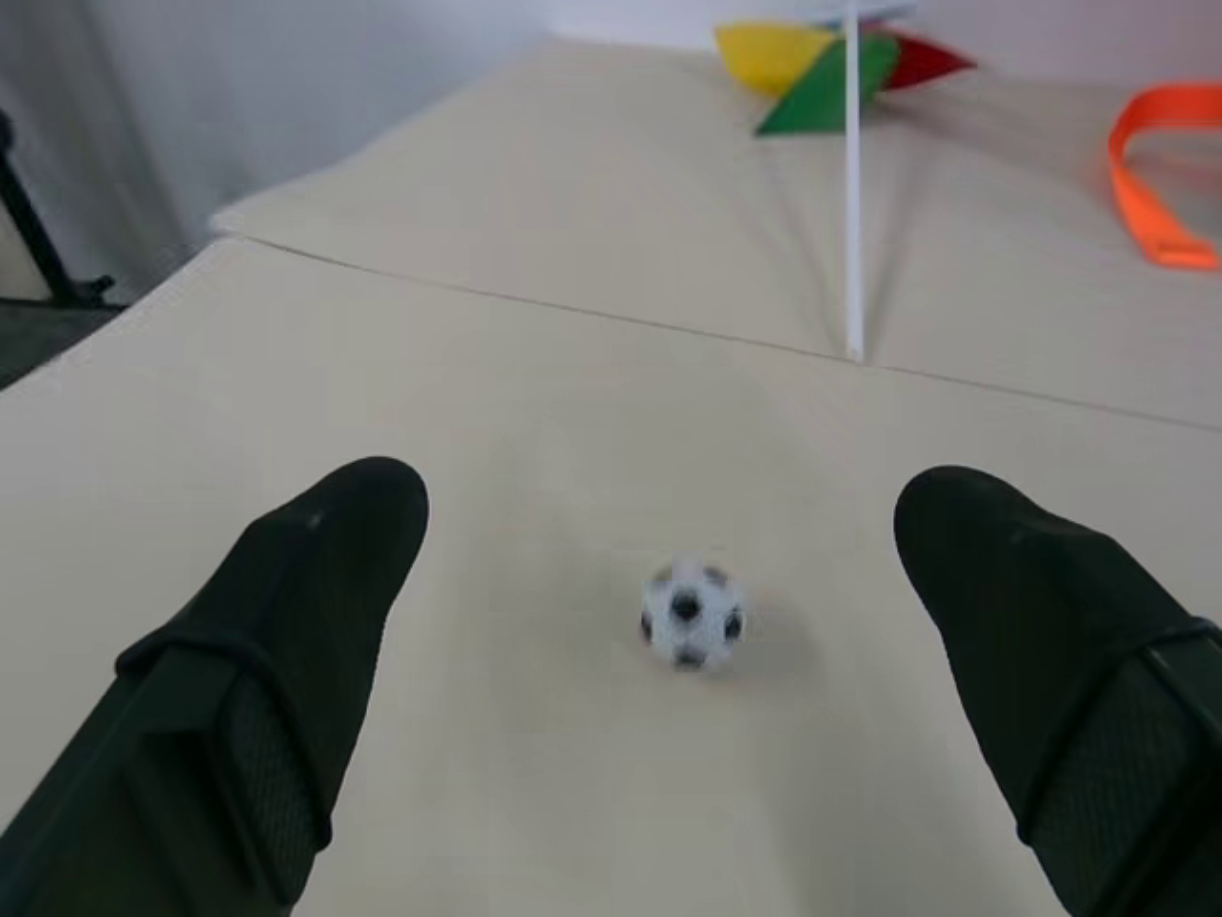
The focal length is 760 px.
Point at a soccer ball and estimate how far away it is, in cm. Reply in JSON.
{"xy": [694, 616], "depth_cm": 17.2}
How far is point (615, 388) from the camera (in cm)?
24.5
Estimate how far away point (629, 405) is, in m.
0.238
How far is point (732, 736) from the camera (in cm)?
15.3
